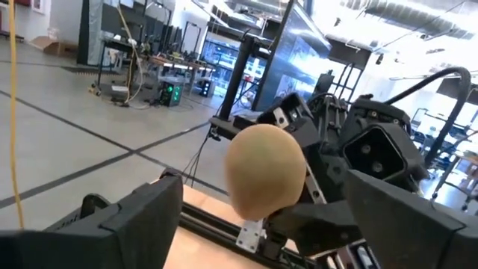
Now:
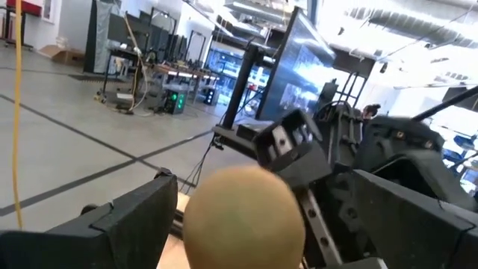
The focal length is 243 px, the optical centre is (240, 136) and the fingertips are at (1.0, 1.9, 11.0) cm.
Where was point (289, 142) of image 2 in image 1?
[287, 120]
